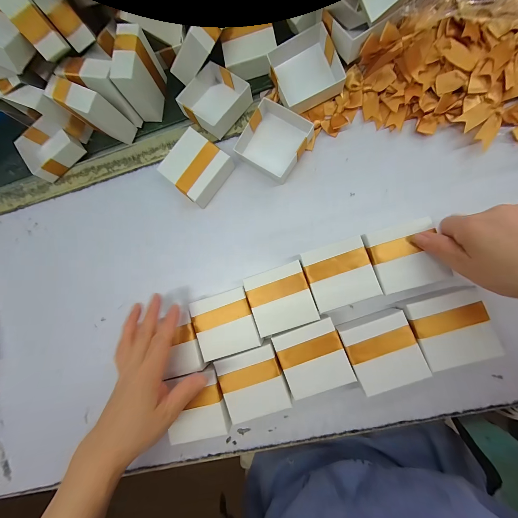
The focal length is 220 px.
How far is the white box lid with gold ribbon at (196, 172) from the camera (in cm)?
28.4
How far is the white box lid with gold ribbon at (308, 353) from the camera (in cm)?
25.2
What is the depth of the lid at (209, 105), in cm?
29.1
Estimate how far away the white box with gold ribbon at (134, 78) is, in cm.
28.5
